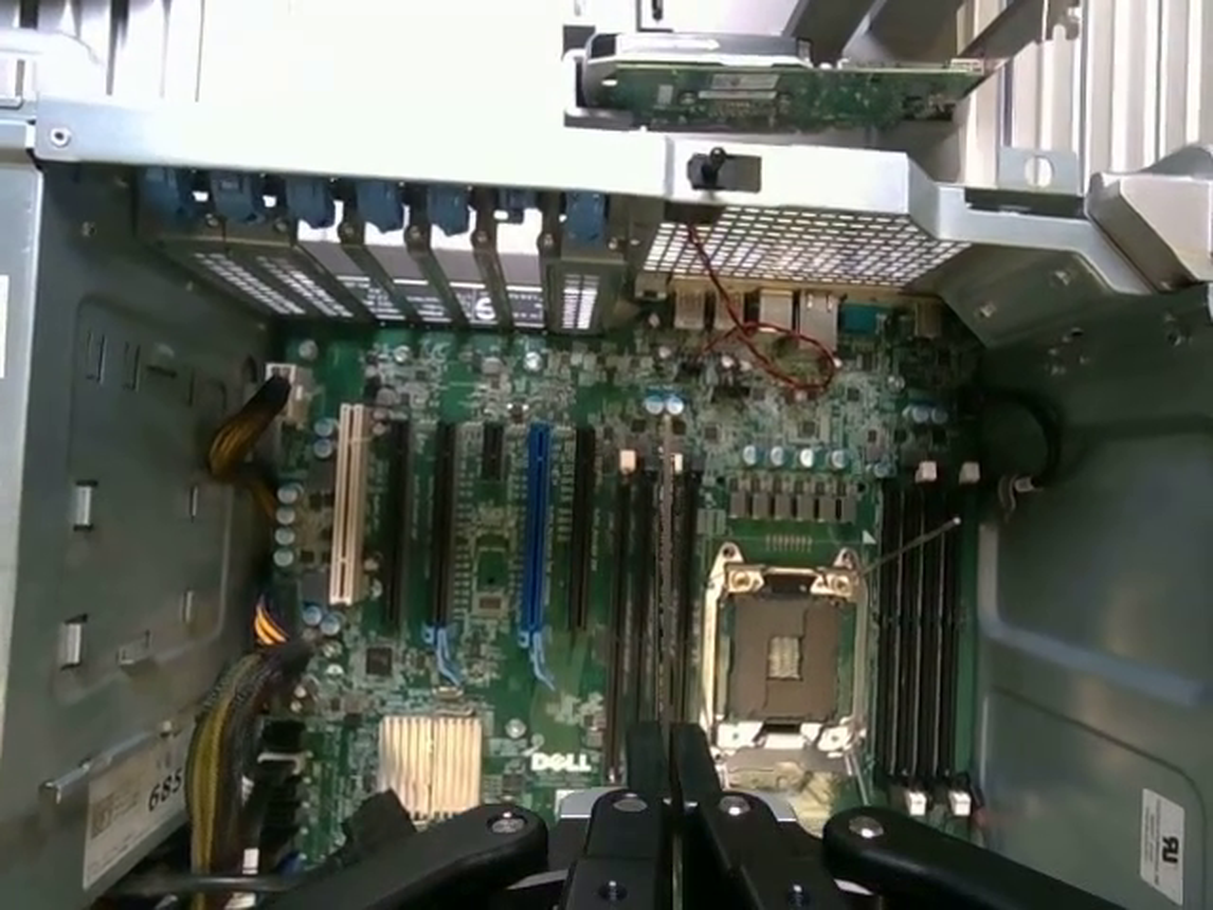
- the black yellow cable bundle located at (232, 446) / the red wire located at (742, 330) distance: 21.4 cm
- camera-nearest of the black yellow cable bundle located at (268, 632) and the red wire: the black yellow cable bundle
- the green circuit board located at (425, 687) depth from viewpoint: 33.0 cm
